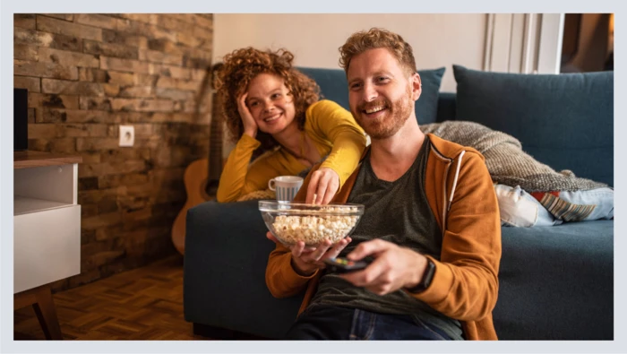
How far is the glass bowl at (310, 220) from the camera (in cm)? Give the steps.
Endpoints: (258, 208), (363, 213)
Real size ≈ 20.3 cm
Size in the image = √((363 - 258)² + (213 - 208)²) = 105 px
Focal length ≈ 560 px
Depth = focal length × real size / size in the image = 560 × 20.3 / 105 = 108.3 cm
